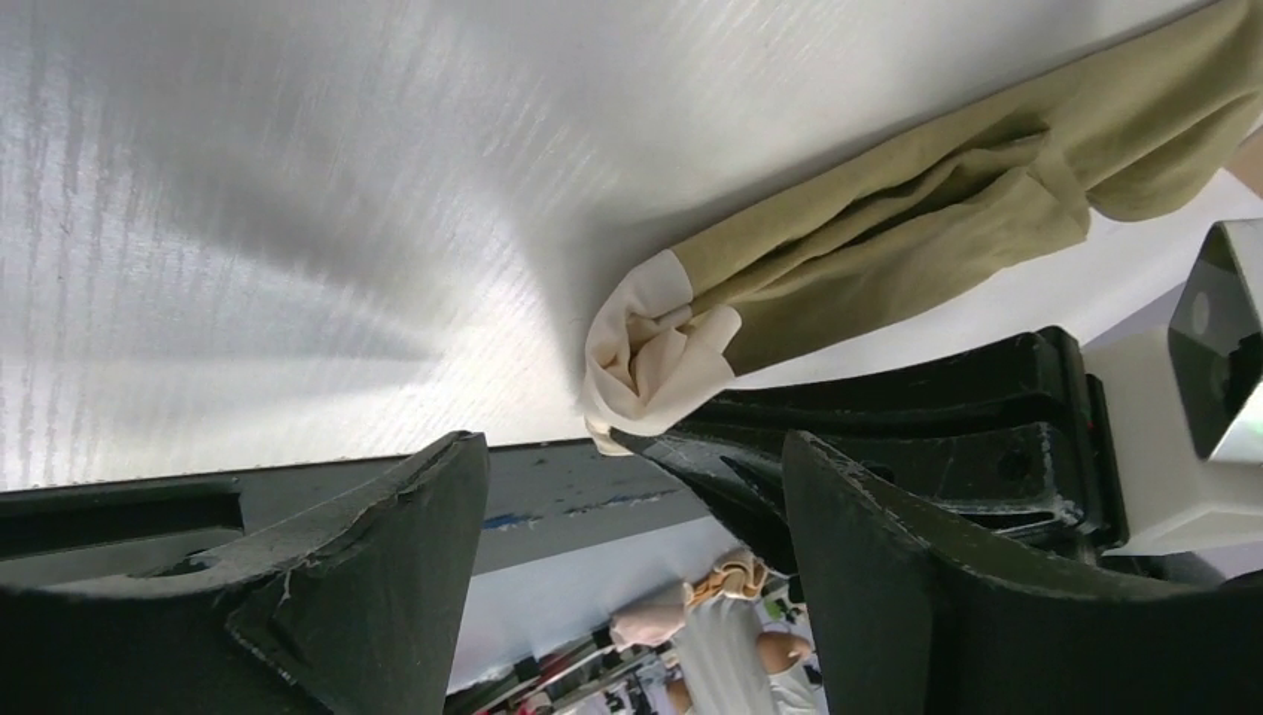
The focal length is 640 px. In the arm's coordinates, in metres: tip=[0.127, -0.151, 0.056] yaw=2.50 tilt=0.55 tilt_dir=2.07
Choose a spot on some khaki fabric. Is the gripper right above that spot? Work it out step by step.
Khaki fabric: pixel (1001, 197)
Spot straight below the gripper: (604, 376)
Gap right in the image ≈ 0.124 m
Gap up in the image ≈ 0.001 m
Image right, in the arm's axes = (cos(yaw), sin(yaw)) = (cos(2.50), sin(2.50)) = (-0.801, 0.598)
Image up, in the arm's axes = (-sin(yaw), cos(yaw)) = (-0.598, -0.801)
Move = gap right × image right + gap up × image up = 0.124 × (-0.801, 0.598) + 0.001 × (-0.598, -0.801) = (-0.100, 0.073) m
New position = tip + move = (0.127, -0.151) + (-0.100, 0.073) = (0.027, -0.078) m
Distance to move = √((-0.100)² + 0.073²) = 0.124 m
Lined up (within 0.02 m)? 0.124 ≥ 0.02, so no
